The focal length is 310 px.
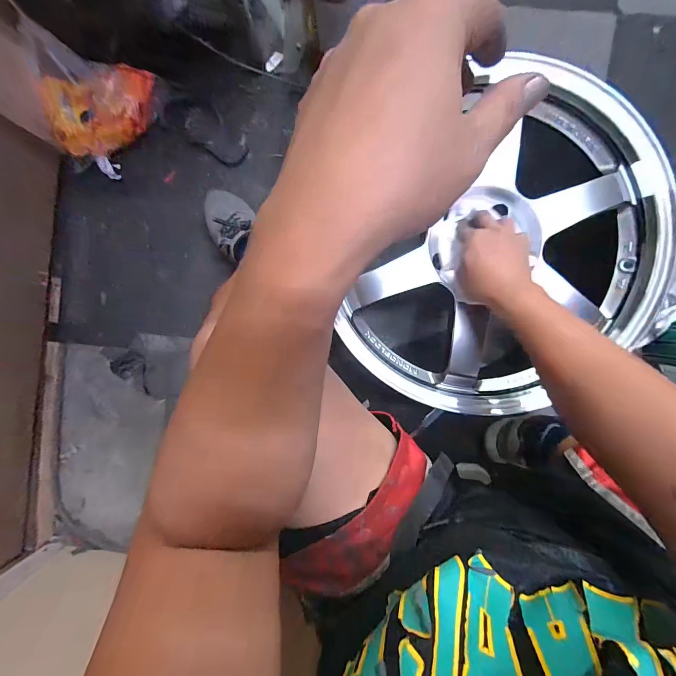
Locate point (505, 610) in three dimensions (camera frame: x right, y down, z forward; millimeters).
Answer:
(121, 196, 226)

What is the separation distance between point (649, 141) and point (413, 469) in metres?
0.535

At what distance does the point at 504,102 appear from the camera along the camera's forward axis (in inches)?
5.74

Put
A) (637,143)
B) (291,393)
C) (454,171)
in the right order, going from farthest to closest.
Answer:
(637,143), (291,393), (454,171)

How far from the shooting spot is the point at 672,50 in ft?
2.121

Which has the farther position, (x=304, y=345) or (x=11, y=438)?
(x=11, y=438)

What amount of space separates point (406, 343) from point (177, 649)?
0.590m

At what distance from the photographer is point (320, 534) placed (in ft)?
0.915

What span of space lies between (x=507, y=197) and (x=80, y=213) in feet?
2.975

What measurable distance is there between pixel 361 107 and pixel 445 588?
287 mm

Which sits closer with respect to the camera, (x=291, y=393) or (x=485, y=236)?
(x=291, y=393)

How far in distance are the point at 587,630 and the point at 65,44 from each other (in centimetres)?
111.1

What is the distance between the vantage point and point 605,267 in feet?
1.575

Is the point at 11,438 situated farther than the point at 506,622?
Yes

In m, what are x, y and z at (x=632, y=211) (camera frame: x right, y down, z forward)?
(0.425, -0.182, 0.452)

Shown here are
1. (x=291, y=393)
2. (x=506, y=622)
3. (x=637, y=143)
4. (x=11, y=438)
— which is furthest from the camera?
(x=11, y=438)

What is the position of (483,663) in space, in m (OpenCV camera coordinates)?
(0.092, 0.206, 0.197)

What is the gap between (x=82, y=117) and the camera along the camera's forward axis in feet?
2.236

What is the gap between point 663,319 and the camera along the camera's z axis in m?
0.611

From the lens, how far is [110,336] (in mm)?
811

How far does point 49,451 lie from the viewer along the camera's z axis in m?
0.754

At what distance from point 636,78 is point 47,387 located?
1.486 metres

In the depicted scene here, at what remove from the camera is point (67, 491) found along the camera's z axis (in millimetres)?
768
